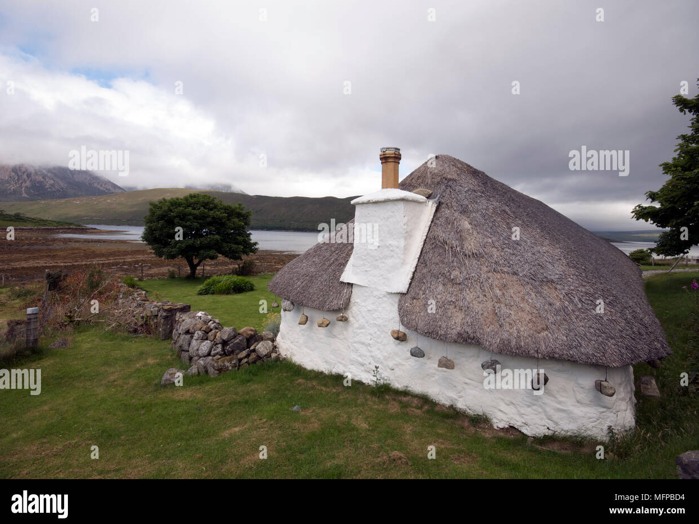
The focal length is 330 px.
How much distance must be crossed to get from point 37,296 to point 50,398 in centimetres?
1296

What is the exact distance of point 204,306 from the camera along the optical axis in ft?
53.1

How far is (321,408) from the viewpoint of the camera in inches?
273

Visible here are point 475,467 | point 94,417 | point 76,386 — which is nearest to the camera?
point 475,467

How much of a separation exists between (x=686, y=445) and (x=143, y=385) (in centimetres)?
1079

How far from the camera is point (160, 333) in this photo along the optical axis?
12.0 meters

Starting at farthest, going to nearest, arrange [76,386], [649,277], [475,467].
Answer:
[649,277], [76,386], [475,467]

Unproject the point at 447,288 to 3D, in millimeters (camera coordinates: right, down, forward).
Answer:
(2026, 536, 6761)

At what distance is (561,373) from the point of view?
568cm

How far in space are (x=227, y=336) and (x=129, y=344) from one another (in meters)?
4.75

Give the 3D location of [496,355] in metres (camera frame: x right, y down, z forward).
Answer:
(2.74, 1.74, 6.13)

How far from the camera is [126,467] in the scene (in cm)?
519

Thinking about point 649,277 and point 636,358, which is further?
point 649,277

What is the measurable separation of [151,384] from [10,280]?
2569 centimetres

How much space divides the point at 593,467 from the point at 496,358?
198cm

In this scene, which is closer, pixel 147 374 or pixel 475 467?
pixel 475 467

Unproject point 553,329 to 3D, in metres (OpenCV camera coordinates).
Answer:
(3.50, 1.16, 5.63)

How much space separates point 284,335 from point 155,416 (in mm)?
3693

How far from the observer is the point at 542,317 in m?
5.82

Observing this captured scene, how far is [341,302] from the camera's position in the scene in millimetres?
7840

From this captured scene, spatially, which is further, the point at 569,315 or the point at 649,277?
the point at 649,277

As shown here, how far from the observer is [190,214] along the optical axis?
2439 cm

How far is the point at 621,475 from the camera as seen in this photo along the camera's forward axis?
182 inches
